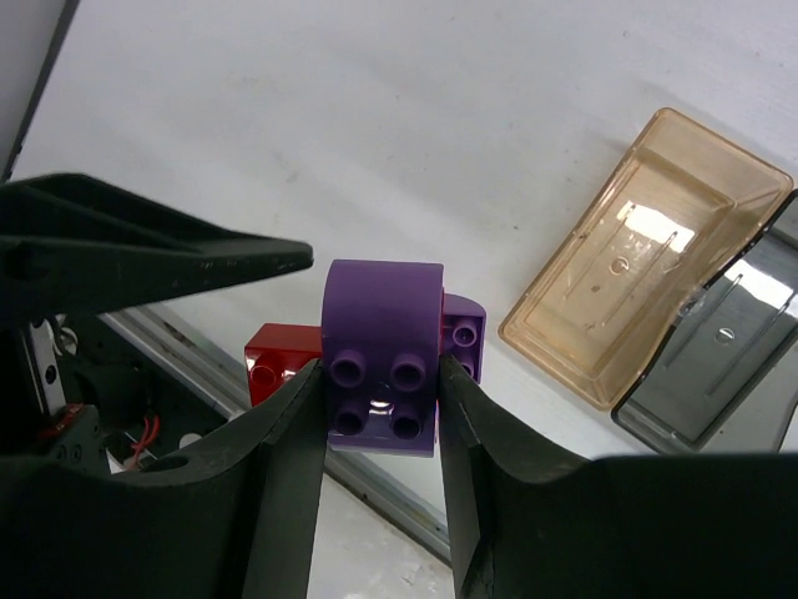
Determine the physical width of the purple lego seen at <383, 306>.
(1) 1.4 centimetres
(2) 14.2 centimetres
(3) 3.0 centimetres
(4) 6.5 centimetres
3
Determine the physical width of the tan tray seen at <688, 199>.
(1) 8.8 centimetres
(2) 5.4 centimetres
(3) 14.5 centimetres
1
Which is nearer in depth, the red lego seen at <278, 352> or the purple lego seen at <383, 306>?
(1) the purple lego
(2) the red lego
1
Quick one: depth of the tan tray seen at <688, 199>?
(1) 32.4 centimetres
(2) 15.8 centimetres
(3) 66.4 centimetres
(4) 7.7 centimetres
1
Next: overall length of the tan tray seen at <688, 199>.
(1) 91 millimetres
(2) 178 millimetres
2
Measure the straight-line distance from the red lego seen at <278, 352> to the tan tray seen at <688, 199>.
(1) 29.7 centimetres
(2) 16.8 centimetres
1
